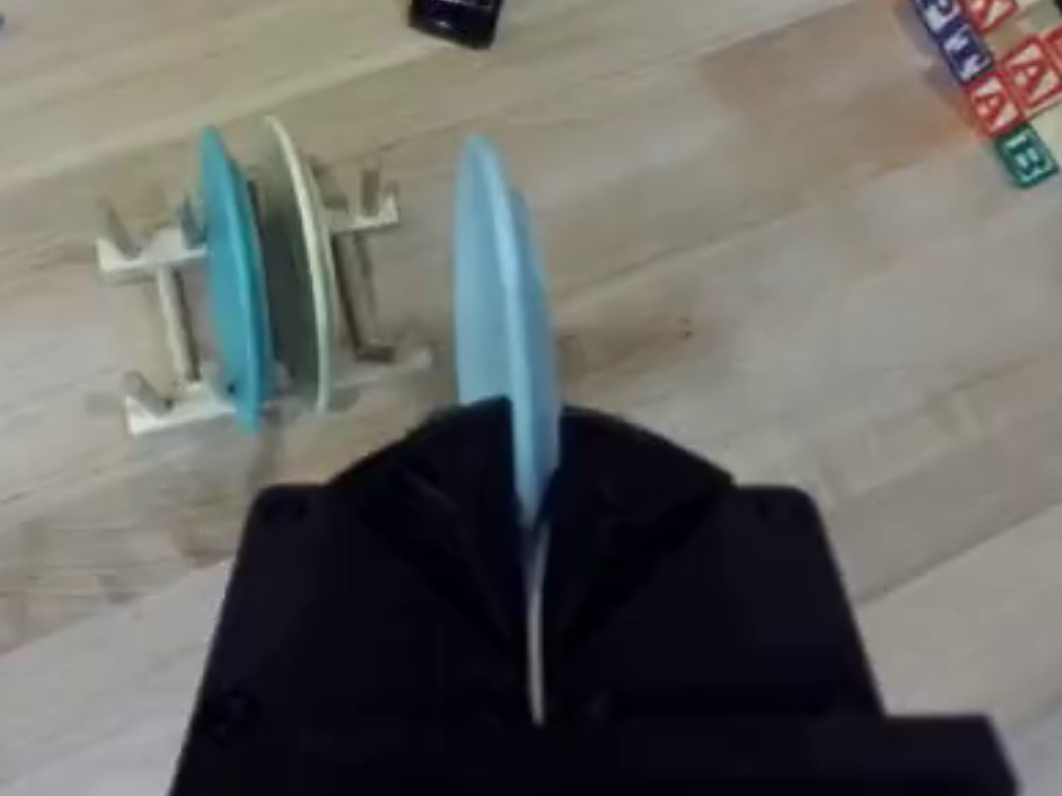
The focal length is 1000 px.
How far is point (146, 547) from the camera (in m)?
0.412
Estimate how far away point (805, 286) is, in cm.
48.9
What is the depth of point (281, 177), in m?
0.437
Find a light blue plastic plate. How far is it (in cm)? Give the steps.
Location: (231, 231)
Endpoints: (220, 137), (251, 429)
Size in pixels = √((251 − 220)² + (429 − 137)²) = 294 px
Physical size ≈ 10.1 cm
Depth = focal length × physical size ÷ size in pixels = 1000 × 10.1 ÷ 294 = 34.4 cm
